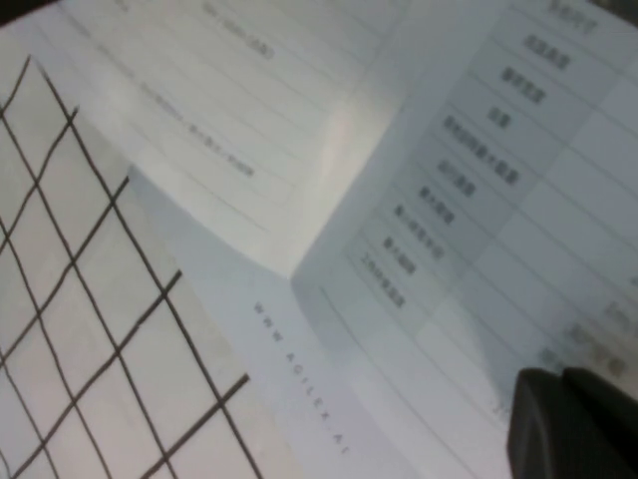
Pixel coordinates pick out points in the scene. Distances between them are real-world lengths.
Question: Any idea how far pixel <445, 149> is from pixel <264, 245>?
Answer: Estimated: 7.1 cm.

Question: distance camera pixel <595, 133>
Answer: That's 12.8 cm.

Question: Is pixel <585, 72> at less than 7.1 cm from the camera? Yes or no?
Answer: No

Question: Camera distance of pixel <480, 287>?
Answer: About 14.6 cm from the camera.

